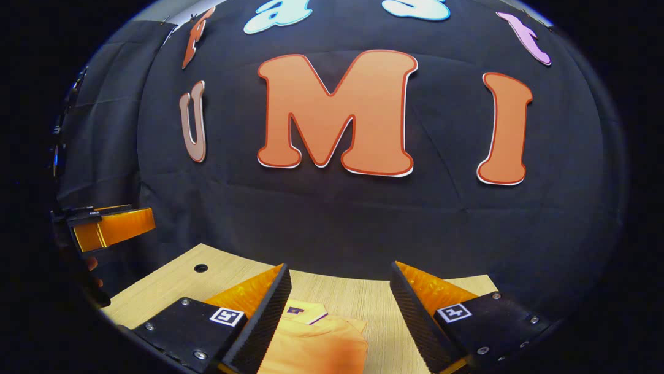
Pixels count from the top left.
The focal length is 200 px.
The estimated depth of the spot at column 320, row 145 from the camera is 38.7 centimeters.
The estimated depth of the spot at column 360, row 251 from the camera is 47.7 centimeters.
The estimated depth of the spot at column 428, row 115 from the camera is 31.7 centimeters.
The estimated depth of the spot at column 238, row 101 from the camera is 39.7 centimeters.
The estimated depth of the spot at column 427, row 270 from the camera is 46.2 centimeters.
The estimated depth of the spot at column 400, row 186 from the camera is 38.5 centimeters.
